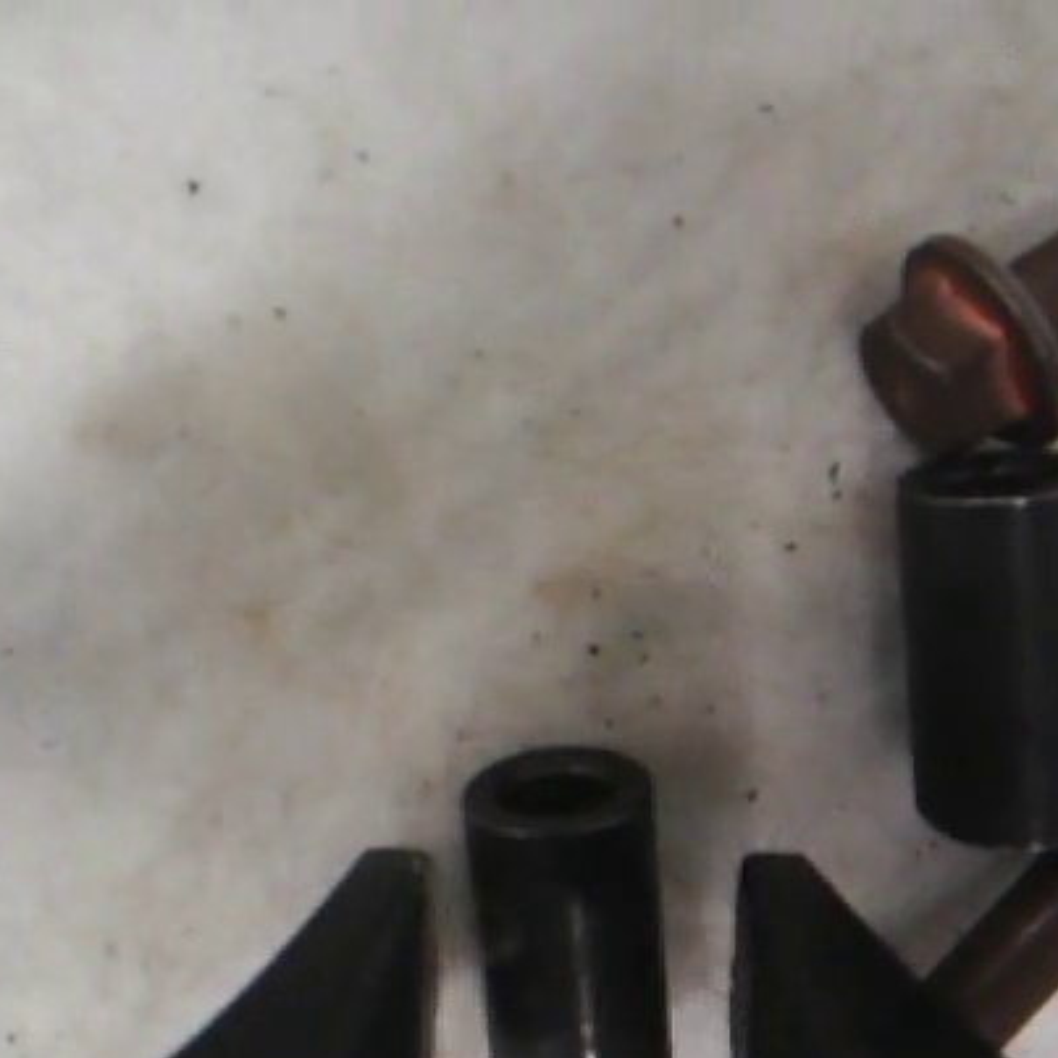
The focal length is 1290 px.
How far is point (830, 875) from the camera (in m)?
0.133
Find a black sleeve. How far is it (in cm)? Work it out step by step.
Position in the image: (565, 1009)
Edges: (482, 959), (660, 947)
Size in the image = sqrt((660 - 482)^2 + (959 - 947)^2) = 178 px
Actual size: about 1.6 cm
Distance from the camera = focal length * actual size / size in the image = 1290 * 1.6 / 178 = 11.6 cm
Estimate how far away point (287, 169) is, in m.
0.108
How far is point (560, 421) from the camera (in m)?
0.116
